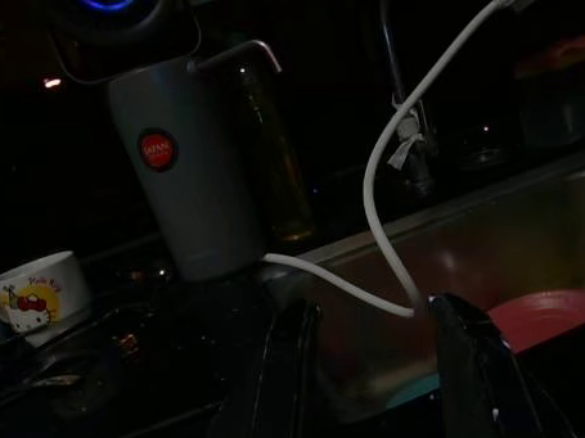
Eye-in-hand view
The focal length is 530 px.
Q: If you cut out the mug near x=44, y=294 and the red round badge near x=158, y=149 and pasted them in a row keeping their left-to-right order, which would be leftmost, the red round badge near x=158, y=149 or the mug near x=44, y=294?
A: The mug.
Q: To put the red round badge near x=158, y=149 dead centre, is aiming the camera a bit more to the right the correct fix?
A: No.
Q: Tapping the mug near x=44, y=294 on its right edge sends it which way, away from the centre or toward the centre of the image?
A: Away from the centre.
